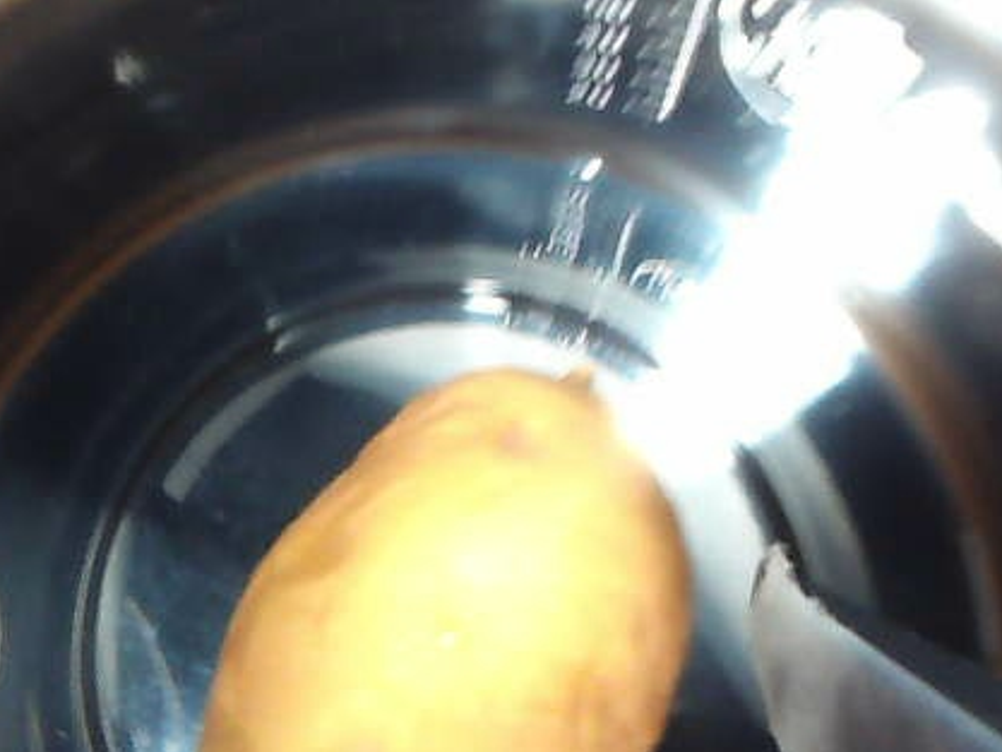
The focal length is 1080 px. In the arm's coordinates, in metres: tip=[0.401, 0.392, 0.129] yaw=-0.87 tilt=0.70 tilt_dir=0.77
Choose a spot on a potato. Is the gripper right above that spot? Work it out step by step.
Potato: at (440, 645)
Spot straight below the gripper: (377, 591)
Error right in the image ≈ 0.008 m
Error up in the image ≈ -0.007 m
Image right, in the arm's axes = (cos(yaw), sin(yaw)) = (cos(-0.87), sin(-0.87)) = (0.645, -0.764)
Image up, in the arm's axes = (-sin(yaw), cos(yaw)) = (0.764, 0.645)
Move = error right × image right + error up × image up = 0.008 × (0.645, -0.764) + (-0.007) × (0.764, 0.645) = (0.000, -0.011) m
Target = tip + move = (0.401, 0.392) + (0.000, -0.011) = (0.401, 0.381) m
Distance to move = √(0.000² + (-0.011)²) = 0.011 m
Lined up (within 0.02 m)? 0.011 < 0.02, so yes
